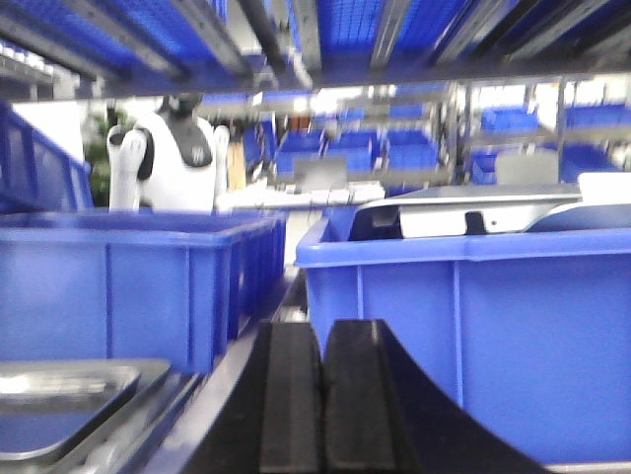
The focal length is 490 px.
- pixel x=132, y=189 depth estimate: 165.0 cm
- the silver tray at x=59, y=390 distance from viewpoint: 54.0 cm
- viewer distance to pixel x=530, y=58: 106.2 cm
